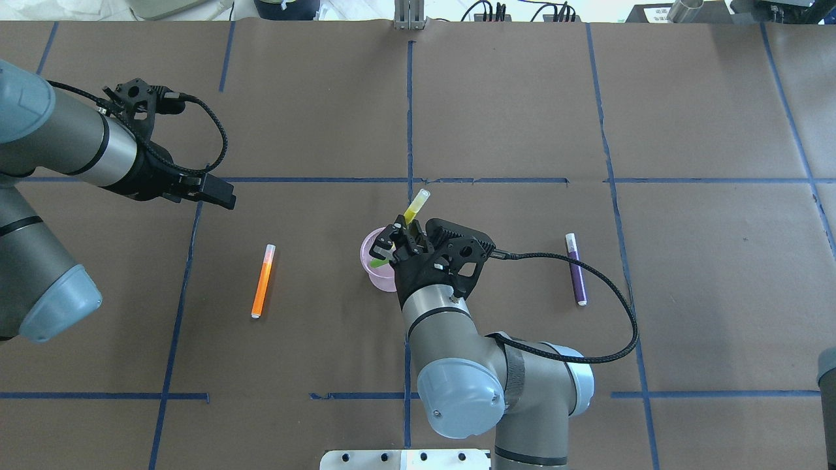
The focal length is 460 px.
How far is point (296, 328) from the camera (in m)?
0.79
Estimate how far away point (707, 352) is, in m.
0.79
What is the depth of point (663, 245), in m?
0.85
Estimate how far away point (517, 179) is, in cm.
89.8
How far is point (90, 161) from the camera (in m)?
0.47
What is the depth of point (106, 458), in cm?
71.5
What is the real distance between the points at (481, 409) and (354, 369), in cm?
39.2
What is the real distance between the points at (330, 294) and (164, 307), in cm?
29.0
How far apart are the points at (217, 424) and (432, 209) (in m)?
0.52
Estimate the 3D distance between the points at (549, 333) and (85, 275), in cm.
67.0
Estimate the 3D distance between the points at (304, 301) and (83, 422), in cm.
39.2
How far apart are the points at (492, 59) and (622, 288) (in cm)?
55.7
